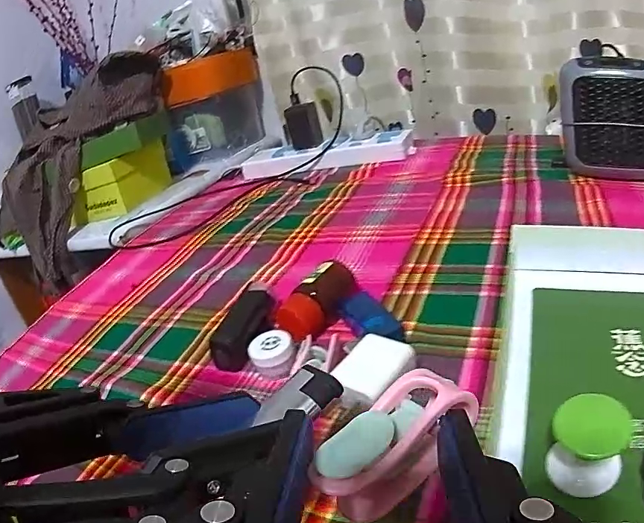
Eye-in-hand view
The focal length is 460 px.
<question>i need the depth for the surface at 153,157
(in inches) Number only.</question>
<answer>31.2</answer>
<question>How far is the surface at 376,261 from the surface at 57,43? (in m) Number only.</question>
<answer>1.128</answer>
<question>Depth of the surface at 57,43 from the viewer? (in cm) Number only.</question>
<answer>96.7</answer>
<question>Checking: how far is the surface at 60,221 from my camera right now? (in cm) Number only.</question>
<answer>70.8</answer>
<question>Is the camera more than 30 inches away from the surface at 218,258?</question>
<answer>No.</answer>
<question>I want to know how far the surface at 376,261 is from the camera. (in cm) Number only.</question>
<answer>36.7</answer>
